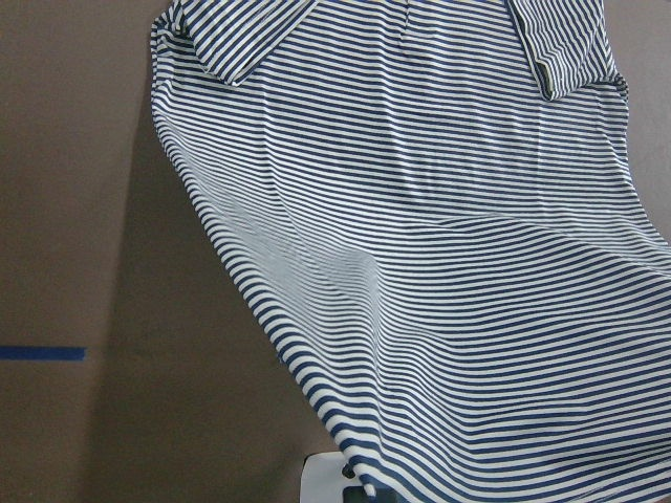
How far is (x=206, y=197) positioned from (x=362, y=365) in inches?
5.81

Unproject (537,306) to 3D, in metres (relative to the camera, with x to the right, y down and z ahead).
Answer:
(0.154, 0.040, 0.373)

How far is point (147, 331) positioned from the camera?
14.78 inches

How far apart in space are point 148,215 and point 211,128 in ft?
0.275

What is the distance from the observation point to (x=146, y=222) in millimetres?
376

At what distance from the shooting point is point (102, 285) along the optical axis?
14.44 inches

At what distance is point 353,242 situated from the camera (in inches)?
15.28

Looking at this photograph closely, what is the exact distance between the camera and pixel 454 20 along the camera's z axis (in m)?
0.449

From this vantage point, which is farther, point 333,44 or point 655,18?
point 655,18

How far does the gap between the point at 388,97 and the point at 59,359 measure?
33.6 cm

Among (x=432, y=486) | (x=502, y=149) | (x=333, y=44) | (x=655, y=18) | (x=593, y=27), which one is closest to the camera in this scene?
(x=432, y=486)

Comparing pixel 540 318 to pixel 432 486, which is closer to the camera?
pixel 432 486

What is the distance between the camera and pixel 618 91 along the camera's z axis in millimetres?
496

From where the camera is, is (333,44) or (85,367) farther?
(333,44)

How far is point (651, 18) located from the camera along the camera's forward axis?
51.8 cm

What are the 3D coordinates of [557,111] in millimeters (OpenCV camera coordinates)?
(218, -141, 481)

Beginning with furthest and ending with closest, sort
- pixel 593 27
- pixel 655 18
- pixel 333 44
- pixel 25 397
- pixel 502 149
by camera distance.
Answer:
pixel 655 18 > pixel 593 27 > pixel 502 149 > pixel 333 44 > pixel 25 397

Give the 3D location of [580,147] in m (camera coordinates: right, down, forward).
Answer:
(0.244, -0.107, 0.486)

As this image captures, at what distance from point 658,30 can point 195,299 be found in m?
0.552

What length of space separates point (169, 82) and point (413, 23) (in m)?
0.218

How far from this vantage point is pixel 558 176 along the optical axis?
476 mm

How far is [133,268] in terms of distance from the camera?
37.3 centimetres

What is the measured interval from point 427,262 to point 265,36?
22.7 cm
